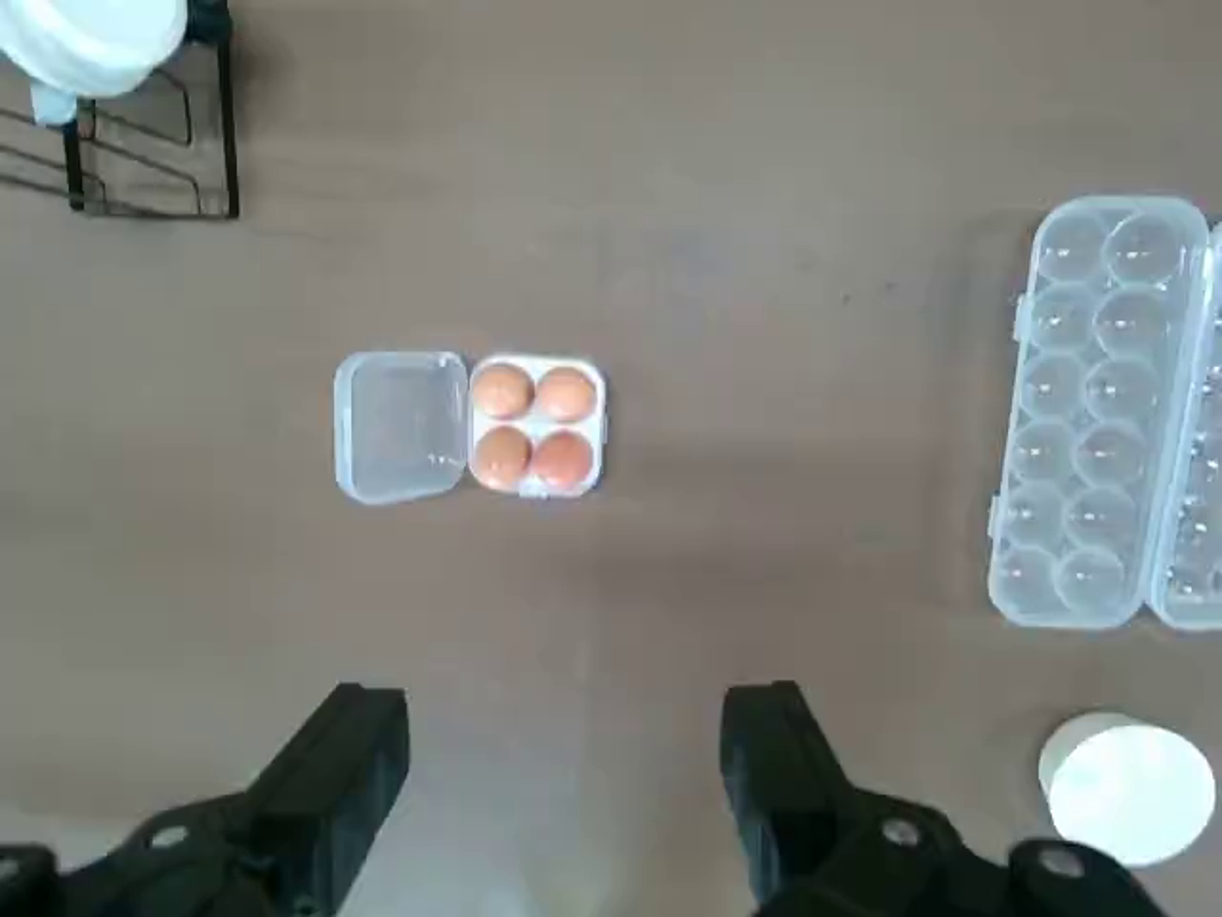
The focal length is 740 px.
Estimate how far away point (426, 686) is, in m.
0.638
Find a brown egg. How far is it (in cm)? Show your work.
Location: (503, 392)
Edge pixels: (472, 390), (531, 390)
Apparent size = 531 − 472 = 59 px
Physical size ≈ 4.2 cm
Distance = focal length × physical size ÷ apparent size = 740 × 4.2 ÷ 59 = 52.7 cm
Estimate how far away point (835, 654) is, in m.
0.602
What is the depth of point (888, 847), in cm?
8.9
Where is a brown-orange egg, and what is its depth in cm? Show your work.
Location: (566, 390)
Edge pixels: (537, 394), (594, 394)
Apparent size = 594 − 537 = 57 px
Physical size ≈ 4.3 cm
Distance = focal length × physical size ÷ apparent size = 740 × 4.3 ÷ 57 = 55.8 cm
